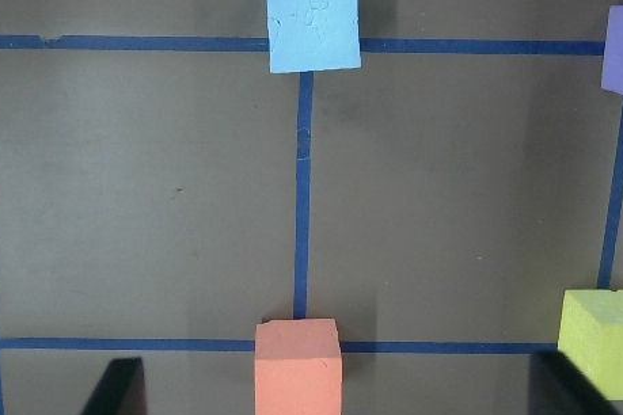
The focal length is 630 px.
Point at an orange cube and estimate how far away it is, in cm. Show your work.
Location: (299, 374)
Edge pixels: (254, 376), (342, 376)
Apparent span = 342 - 254 = 88 px
Actual span: about 6.1 cm
Distance = focal length * actual span / apparent span = 630 * 6.1 / 88 = 43.7 cm
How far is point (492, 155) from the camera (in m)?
0.465
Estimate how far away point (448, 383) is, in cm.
50.6
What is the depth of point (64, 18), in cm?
44.3
